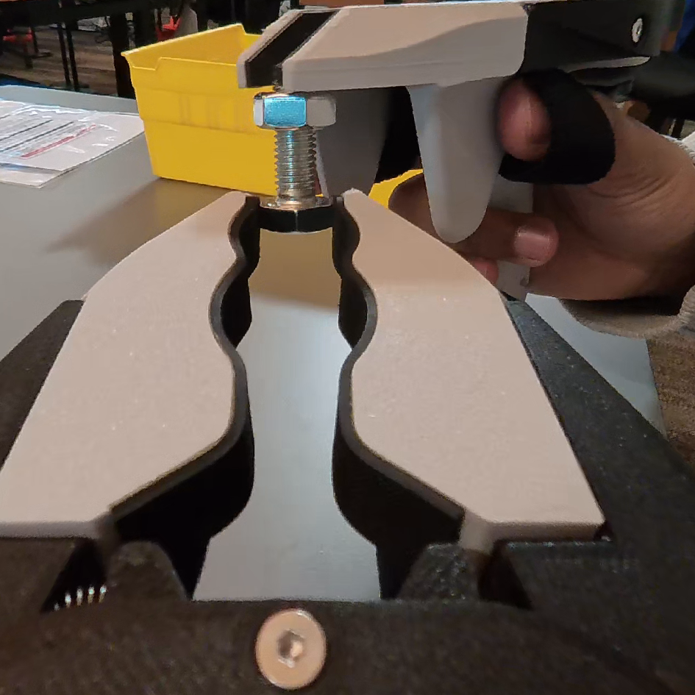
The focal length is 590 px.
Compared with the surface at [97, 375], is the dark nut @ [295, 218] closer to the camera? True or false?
false
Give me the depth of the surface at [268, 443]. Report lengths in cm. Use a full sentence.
From the viewpoint of this photo, the surface at [268, 443] is 25.4 centimetres away.
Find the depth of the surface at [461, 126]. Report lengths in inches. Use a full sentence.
The surface at [461, 126] sits 5.5 inches from the camera.
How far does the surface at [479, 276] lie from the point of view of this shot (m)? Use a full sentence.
In this image, the depth of the surface at [479, 276] is roughly 0.102 metres.
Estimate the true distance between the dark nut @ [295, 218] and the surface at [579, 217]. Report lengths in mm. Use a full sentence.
Measured point to point, the dark nut @ [295, 218] and the surface at [579, 217] are 126 millimetres apart.
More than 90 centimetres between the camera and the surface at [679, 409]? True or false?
true
